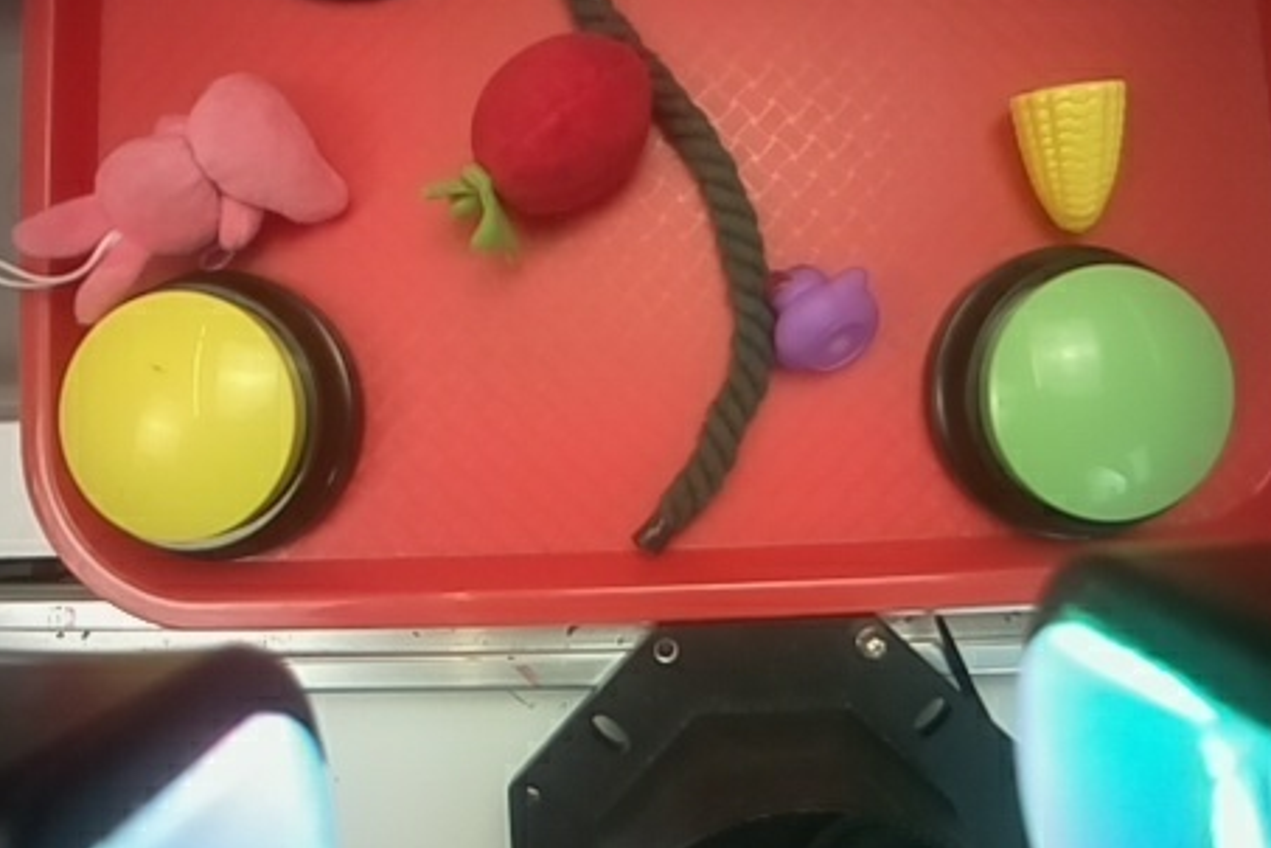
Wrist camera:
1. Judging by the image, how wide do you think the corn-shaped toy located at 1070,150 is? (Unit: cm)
2.9 cm or so.
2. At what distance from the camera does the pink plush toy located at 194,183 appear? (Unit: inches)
10.6 in, roughly.
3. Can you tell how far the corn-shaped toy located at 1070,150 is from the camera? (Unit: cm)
Approximately 27.2 cm.
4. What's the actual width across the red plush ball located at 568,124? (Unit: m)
I'd estimate 0.056 m.
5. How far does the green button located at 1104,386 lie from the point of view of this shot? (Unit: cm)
It's roughly 26.0 cm from the lens.
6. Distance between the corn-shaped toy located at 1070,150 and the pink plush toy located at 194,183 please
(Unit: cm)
That's roughly 26.0 cm.
